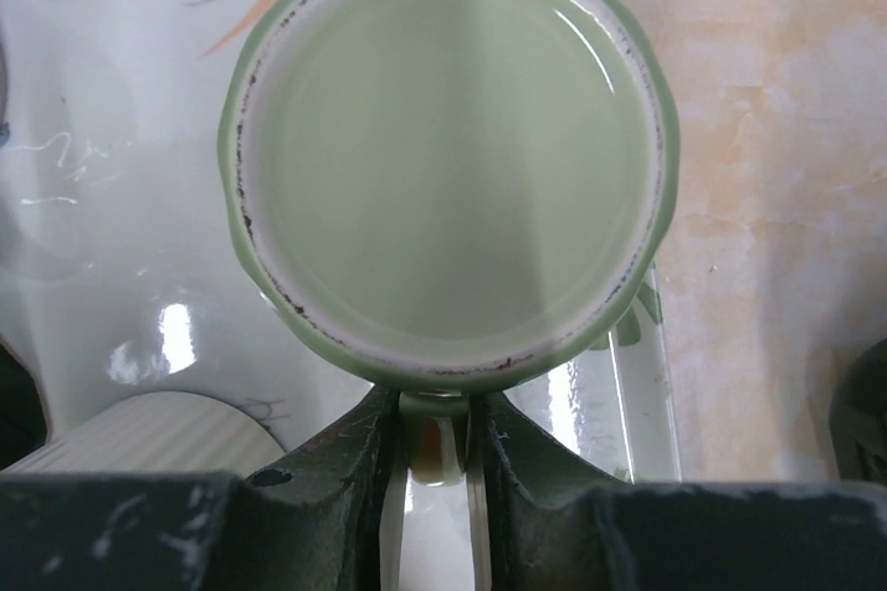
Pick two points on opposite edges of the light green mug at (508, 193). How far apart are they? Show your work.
Actual size ≈ 7.8 cm
Opposite edges: (226, 193), (675, 193)
Size in pixels = 675 - 226 = 449 px
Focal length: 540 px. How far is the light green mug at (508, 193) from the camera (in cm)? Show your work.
Depth = focal length · actual size / size in pixels = 540 · 7.8 / 449 = 9.4 cm
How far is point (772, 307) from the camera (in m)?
0.185
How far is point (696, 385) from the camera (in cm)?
19.0
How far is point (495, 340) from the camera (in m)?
0.094
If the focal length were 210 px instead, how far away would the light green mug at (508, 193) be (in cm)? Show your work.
Depth = focal length · actual size / size in pixels = 210 · 7.8 / 449 = 3.6 cm
